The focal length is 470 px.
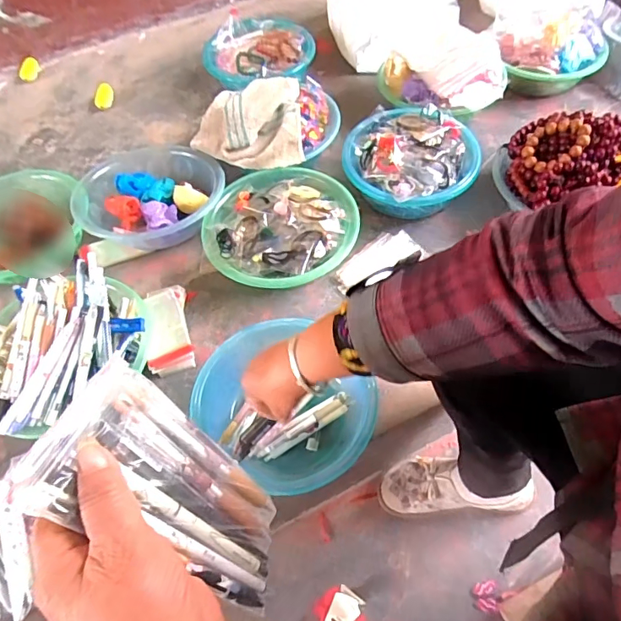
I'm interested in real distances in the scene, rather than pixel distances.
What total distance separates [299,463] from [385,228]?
0.429 metres

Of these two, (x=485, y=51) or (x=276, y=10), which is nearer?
(x=485, y=51)

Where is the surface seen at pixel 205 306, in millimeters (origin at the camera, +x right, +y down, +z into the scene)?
(-162, -4, 752)

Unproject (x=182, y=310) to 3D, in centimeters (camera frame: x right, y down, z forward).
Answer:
(-19.3, 0.2, 73.1)

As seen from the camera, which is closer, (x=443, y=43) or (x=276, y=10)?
(x=443, y=43)

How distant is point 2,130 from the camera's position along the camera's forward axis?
1110 millimetres

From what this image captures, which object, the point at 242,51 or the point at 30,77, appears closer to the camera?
the point at 242,51

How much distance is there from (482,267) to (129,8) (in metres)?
1.294

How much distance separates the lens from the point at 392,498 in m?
0.703

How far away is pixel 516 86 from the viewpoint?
3.035ft

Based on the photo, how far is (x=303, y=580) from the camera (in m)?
0.685

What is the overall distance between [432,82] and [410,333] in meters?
0.679

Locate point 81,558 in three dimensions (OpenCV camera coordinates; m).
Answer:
(-0.104, 0.114, 0.216)

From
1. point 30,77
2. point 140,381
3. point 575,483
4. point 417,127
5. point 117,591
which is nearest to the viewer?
point 117,591

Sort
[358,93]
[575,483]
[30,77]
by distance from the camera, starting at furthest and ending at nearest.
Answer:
[30,77]
[358,93]
[575,483]

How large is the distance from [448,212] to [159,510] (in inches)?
26.96

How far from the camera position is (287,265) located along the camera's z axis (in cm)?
70.0

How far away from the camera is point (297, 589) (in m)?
0.679

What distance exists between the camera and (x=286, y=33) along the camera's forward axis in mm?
1036

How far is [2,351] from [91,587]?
0.537 metres

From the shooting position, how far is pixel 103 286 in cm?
62.4

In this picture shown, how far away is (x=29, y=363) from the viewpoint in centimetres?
59.7

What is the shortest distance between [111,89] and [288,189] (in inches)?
24.14
